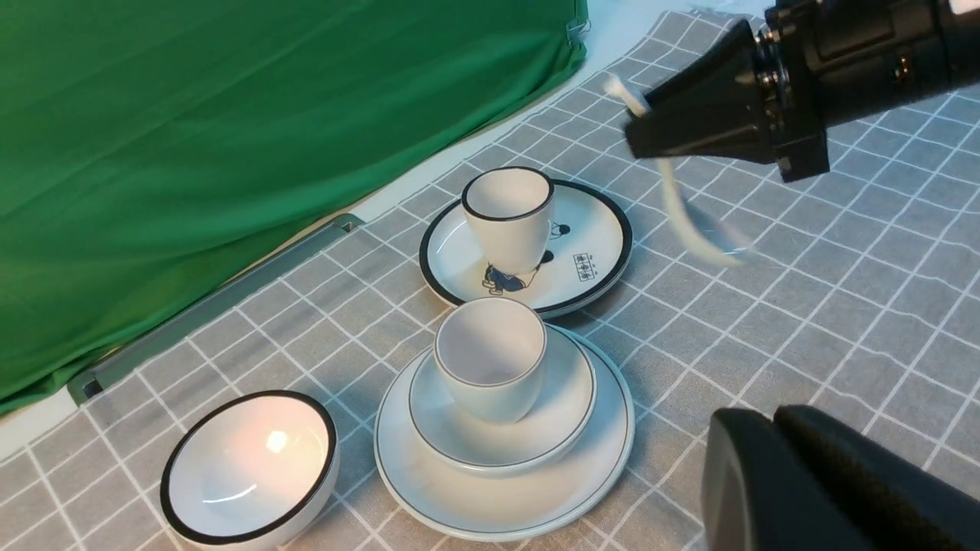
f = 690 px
Input: Teleop here, how wide is the cup located at <508, 205> so I can set the jaws? Measure in m.
Output: The cup located at <508, 205> measures 0.068 metres across.
Input: please estimate depth for the cup located at <508, 205>
Measure in m.
Output: The cup located at <508, 205> has a depth from the camera of 0.575 metres.
